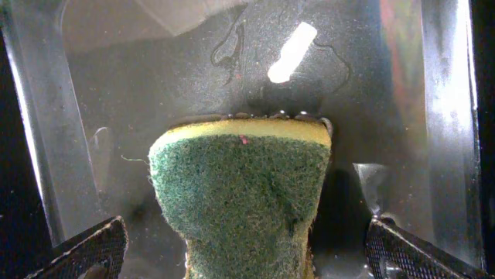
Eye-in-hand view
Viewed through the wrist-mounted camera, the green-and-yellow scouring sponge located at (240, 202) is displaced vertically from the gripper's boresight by 2 cm up.
